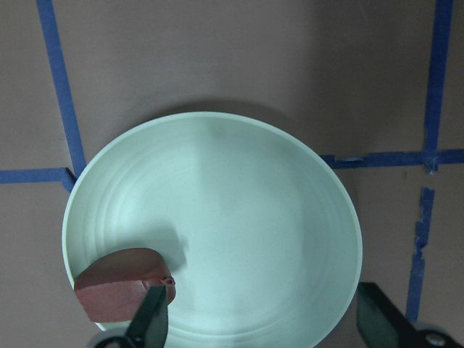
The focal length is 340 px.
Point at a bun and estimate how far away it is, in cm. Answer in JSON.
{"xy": [119, 293], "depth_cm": 21.4}
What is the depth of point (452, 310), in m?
0.258
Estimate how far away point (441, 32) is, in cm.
20.0
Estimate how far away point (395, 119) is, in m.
0.216
